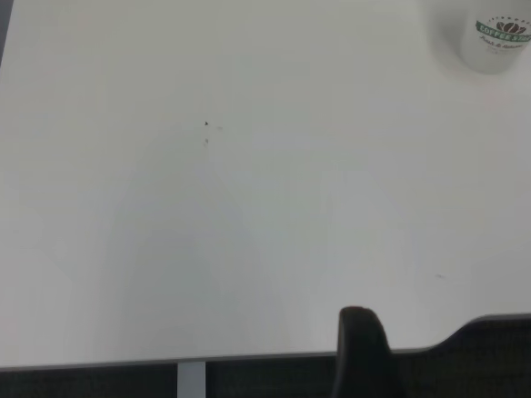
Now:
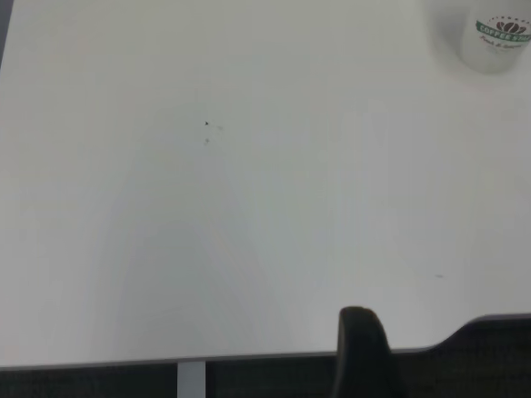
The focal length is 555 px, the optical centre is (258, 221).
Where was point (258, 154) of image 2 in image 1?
[258, 155]
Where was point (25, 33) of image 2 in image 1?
[25, 33]
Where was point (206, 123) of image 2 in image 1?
[206, 123]
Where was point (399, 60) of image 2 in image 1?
[399, 60]
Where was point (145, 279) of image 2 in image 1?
[145, 279]
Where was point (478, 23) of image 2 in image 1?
[478, 23]
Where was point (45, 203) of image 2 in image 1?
[44, 203]
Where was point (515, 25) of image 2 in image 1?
[515, 26]
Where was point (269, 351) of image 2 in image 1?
[269, 351]
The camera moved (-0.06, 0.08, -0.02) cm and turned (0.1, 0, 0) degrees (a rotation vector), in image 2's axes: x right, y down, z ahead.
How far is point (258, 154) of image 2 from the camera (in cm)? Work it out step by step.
Match in image 1: (258, 155)
Lens distortion: small
With the camera's turn undone = (258, 155) rotated by (-0.1, 0, 0) degrees = (258, 156)
Disparity in y = 156 - 154 = 2 px, too small to triangulate
Depth by eye ≈ 55.1 cm
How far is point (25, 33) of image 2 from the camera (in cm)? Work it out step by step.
Match in image 1: (25, 33)
Lens distortion: small
With the camera's turn undone = (25, 33) rotated by (-0.1, 0, 0) degrees = (25, 34)
Disparity in y = 34 - 33 = 1 px, too small to triangulate
Depth by eye ≈ 62.7 cm
